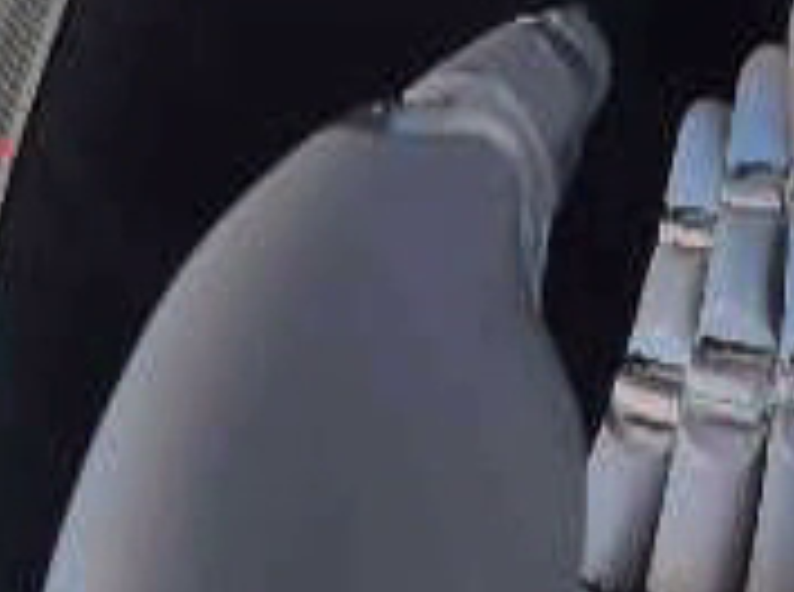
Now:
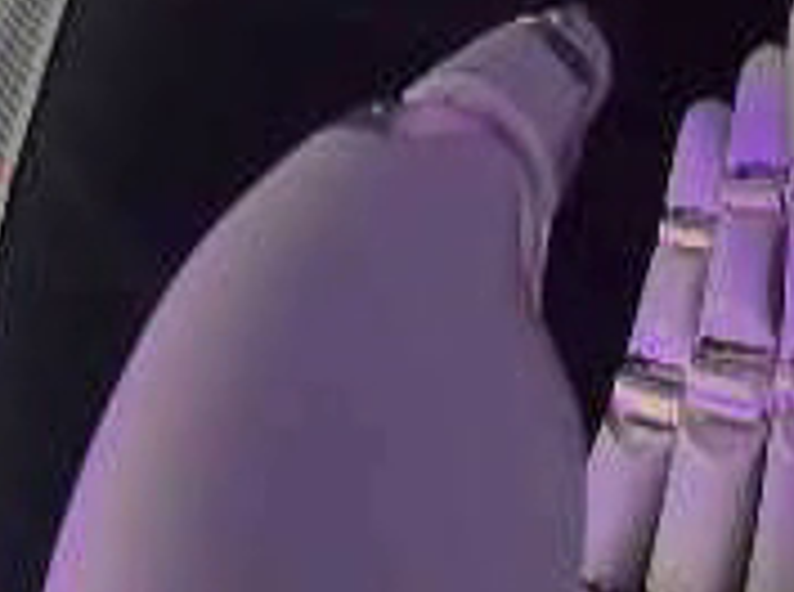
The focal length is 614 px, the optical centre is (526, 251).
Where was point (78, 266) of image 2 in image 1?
[79, 258]
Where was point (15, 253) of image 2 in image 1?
[16, 241]
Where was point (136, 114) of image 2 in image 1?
[140, 107]
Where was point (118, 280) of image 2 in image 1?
[119, 273]
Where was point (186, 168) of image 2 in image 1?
[189, 163]
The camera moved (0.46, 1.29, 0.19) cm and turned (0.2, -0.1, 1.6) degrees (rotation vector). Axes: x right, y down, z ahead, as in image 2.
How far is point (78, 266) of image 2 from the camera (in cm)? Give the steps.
Same point in image 1: (79, 258)
Lens distortion: too large to triangulate
Depth ≈ 86.6 cm
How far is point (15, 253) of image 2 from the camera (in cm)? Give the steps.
Same point in image 1: (16, 241)
Lens distortion: too large to triangulate
Depth ≈ 92.0 cm
